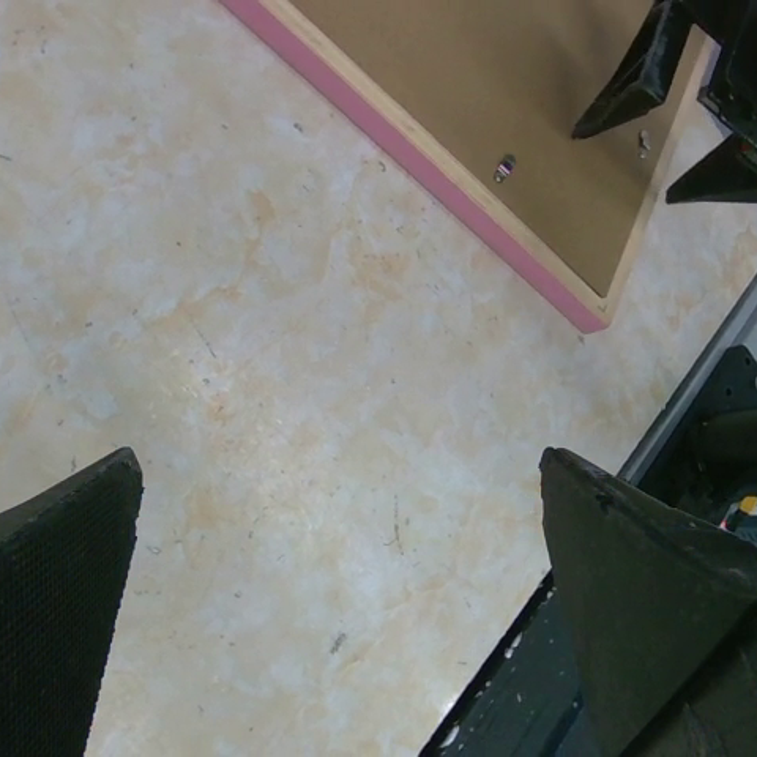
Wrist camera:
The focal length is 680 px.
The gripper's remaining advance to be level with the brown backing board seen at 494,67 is 37 cm.
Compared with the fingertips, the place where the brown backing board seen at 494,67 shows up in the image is higher.
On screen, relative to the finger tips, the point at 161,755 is lower.
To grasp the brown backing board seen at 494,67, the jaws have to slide right.
